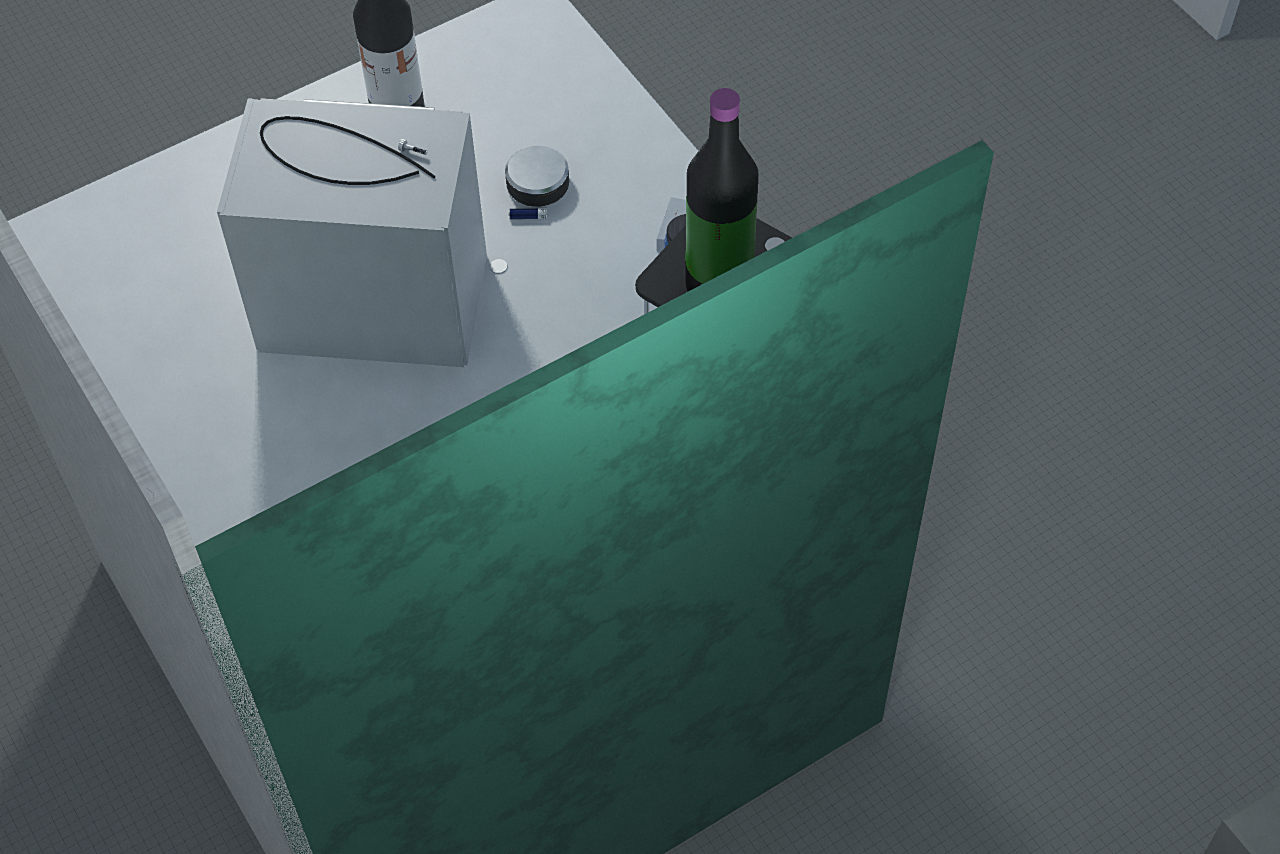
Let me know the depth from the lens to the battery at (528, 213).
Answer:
Around 2.73m.
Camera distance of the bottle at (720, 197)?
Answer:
I'd say 2.14m.
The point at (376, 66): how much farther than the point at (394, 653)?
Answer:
Close to 0.52m.
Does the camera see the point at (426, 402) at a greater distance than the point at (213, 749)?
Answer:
no
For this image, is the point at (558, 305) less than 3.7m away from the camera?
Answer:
yes
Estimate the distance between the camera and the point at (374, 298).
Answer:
The point at (374, 298) sits about 2.50m away.
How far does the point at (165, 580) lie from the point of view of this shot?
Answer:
Somewhere near 2.13m.
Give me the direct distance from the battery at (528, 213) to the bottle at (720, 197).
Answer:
My estimate is 0.64m.
